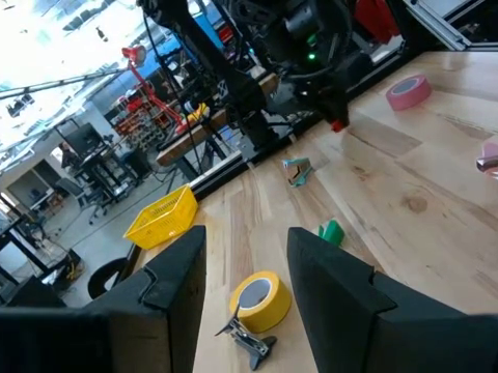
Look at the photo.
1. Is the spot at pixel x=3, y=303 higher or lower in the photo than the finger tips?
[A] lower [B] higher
[A] lower
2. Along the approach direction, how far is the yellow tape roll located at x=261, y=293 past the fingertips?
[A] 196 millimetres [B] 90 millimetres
[A] 196 millimetres
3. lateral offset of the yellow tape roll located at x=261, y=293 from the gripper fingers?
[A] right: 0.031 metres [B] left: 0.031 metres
[A] right: 0.031 metres
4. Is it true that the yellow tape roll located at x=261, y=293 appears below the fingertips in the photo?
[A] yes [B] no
[A] yes
